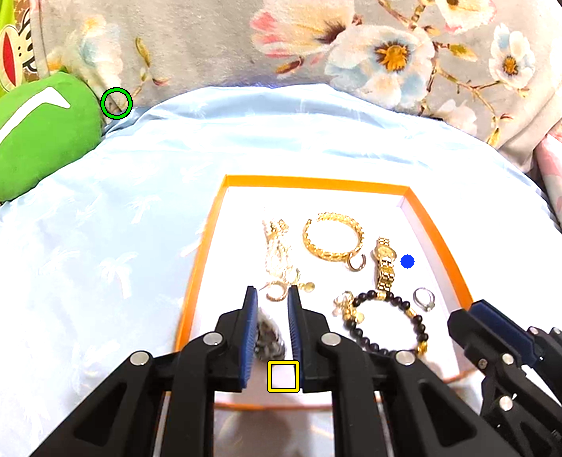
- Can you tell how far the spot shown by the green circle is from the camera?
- Approximately 40.6 cm
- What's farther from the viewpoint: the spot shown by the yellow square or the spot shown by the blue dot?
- The spot shown by the blue dot
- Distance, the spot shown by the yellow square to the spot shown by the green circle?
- Approximately 59.7 cm
